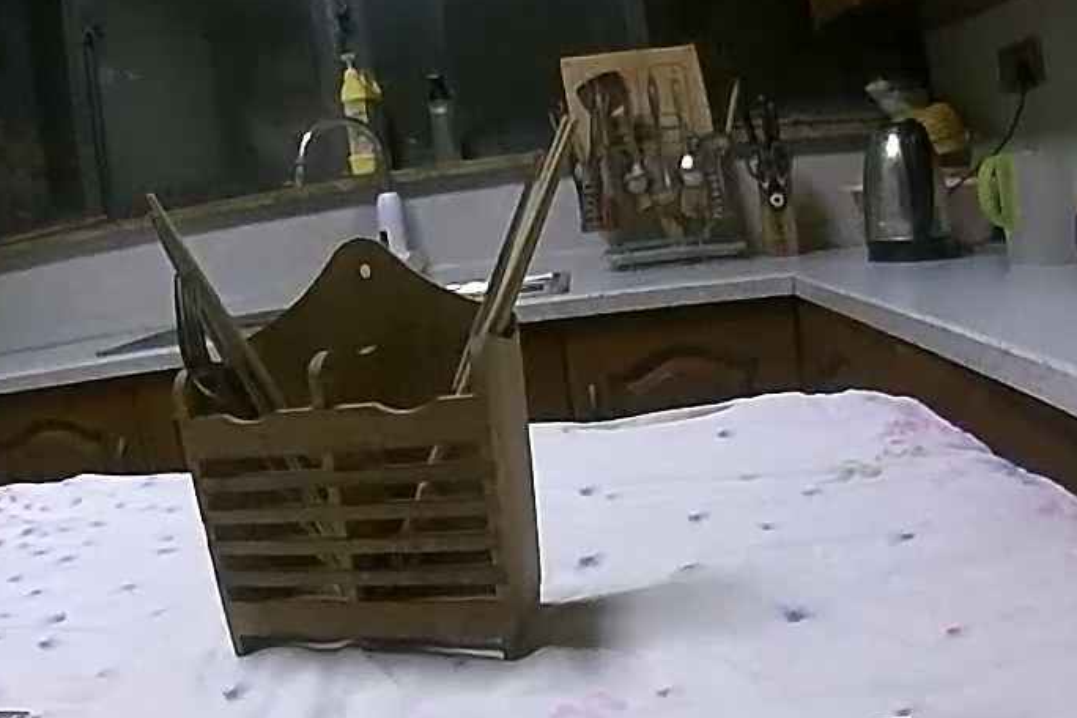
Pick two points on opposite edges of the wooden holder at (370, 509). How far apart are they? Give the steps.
Physical span ≈ 18.9 cm
Opposite edges: (338, 250), (371, 641)
Span in pixels = √((371 - 338)² + (641 - 250)²) = 392 px
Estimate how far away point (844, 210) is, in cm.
184.5
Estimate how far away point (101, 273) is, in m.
2.116
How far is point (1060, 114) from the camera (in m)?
1.350
